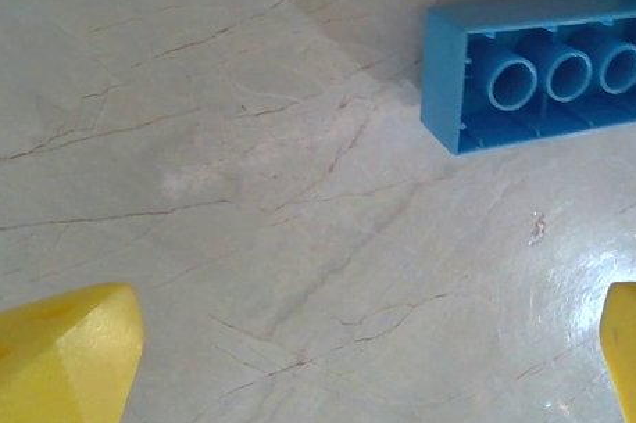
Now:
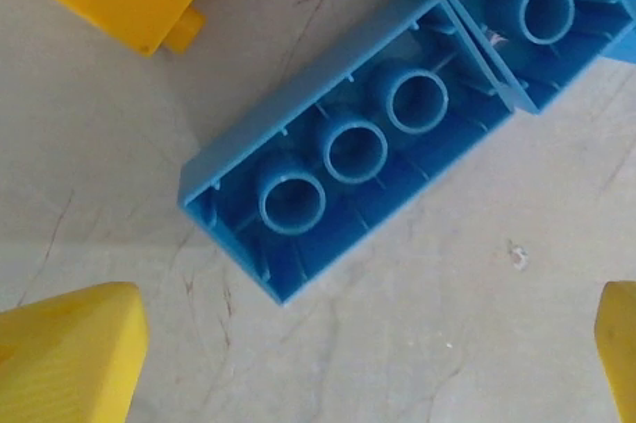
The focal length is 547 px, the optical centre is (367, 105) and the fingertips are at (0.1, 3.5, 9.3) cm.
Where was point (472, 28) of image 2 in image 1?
out of view
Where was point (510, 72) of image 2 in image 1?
out of view
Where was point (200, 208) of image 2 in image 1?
[467, 43]
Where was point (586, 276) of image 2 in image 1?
[560, 273]
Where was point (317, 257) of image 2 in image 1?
[491, 135]
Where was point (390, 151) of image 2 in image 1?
[583, 92]
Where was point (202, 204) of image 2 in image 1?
[468, 41]
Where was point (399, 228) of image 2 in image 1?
[496, 157]
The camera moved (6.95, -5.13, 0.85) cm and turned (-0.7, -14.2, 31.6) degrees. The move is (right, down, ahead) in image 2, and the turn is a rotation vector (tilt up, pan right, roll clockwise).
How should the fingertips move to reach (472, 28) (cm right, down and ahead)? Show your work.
Same point in image 1: out of view, so can't triangulate
Depth ≈ 10.7 cm
Right of the camera = (x - centre x) · depth / focal length = (472 - 367) · 10.7 / 547 = 2.1 cm
Down from the camera = (y - centre y) · depth / focal length = (28 - 105) · 10.7 / 547 = -1.5 cm
From the fingertips = (right, down, depth) - fingertips = (2.1, -1.5, 10.7) - (0.1, 3.5, 9.3) = (2.0, -5.0, 1.4) cm
Between the fingers? no
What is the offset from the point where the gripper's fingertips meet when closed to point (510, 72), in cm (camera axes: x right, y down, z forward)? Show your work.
Same point in image 1: out of view, so can't triangulate
Depth ≈ 11.1 cm
Right of the camera = (x - centre x) · depth / focal length = (510 - 367) · 11.1 / 547 = 2.9 cm
Down from the camera = (y - centre y) · depth / focal length = (72 - 105) · 11.1 / 547 = -0.7 cm
From the fingertips = (right, down, depth) - fingertips = (2.9, -0.7, 11.1) - (0.1, 3.5, 9.3) = (2.8, -4.2, 1.8) cm
Between the fingers? no
